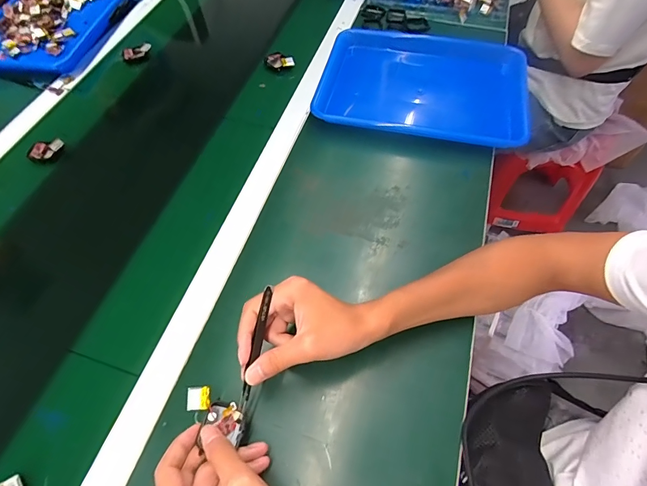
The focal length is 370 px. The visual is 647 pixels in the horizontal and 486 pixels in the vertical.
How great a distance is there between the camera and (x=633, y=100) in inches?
45.84

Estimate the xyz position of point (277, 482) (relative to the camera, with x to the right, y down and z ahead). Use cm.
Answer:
(-4.3, 22.4, 34.9)

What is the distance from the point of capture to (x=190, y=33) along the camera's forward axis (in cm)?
235.8

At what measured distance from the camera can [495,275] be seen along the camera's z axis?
1.293 ft

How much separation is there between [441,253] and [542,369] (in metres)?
0.595

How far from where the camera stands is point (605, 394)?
40.18 inches

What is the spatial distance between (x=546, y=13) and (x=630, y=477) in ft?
2.743

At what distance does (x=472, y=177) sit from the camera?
547 millimetres

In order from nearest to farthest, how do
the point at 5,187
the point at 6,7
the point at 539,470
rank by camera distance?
the point at 539,470, the point at 5,187, the point at 6,7

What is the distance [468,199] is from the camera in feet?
1.729

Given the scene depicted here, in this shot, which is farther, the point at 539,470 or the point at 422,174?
the point at 422,174

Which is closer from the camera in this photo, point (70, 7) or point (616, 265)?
point (616, 265)

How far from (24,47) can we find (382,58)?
0.689 m

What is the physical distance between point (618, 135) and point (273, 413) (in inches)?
42.88

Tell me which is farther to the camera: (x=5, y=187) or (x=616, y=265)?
(x=5, y=187)

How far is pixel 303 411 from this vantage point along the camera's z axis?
0.381 m

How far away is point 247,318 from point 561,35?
2.881ft

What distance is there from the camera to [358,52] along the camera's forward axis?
68.2 centimetres

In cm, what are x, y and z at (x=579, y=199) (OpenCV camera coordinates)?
(77.5, -13.0, 112.8)

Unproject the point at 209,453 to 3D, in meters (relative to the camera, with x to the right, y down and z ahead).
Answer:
(-0.094, 0.175, 0.308)

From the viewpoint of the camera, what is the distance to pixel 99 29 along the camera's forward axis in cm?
73.0

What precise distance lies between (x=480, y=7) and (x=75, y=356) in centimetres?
90.8

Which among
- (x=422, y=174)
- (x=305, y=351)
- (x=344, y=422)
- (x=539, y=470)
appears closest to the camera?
(x=305, y=351)
